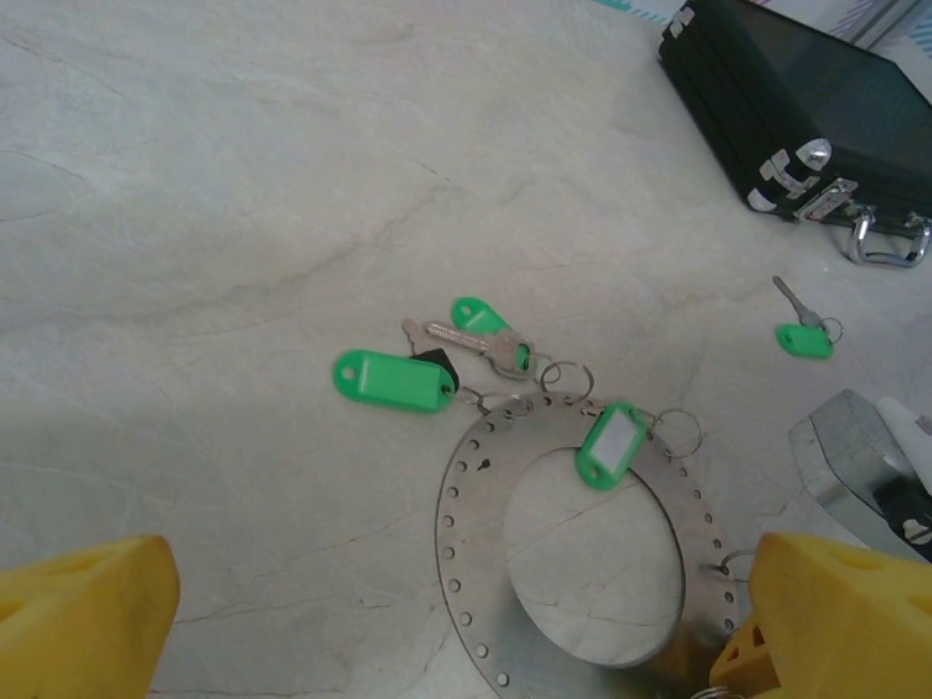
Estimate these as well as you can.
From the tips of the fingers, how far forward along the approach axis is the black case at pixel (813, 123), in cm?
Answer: 36.2 cm
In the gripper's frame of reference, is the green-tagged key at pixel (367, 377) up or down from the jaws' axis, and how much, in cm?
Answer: Down by 3.5 cm
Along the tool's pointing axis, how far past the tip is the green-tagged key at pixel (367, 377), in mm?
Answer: 129 mm
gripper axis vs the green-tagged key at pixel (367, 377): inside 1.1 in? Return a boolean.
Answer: False
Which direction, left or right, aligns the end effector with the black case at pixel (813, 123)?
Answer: Right
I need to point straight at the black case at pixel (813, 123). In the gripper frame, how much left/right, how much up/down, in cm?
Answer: Right by 25.2 cm, up by 4.2 cm
